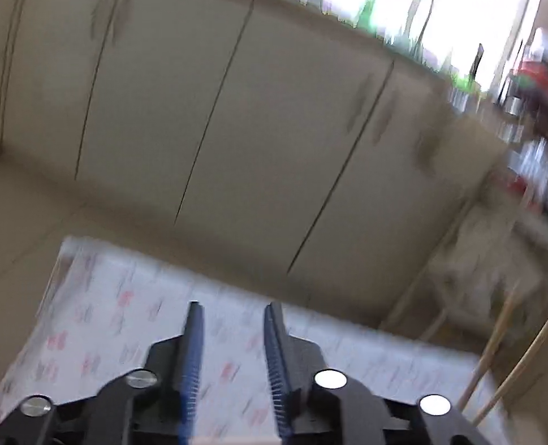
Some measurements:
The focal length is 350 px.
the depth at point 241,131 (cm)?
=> 86.3 cm
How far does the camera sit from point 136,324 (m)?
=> 0.253 m
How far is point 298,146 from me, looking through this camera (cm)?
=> 86.5 cm
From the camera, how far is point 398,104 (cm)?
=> 78.4 cm
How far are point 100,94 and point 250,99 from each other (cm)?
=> 42.6 cm
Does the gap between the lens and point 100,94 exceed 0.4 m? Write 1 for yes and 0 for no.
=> 1
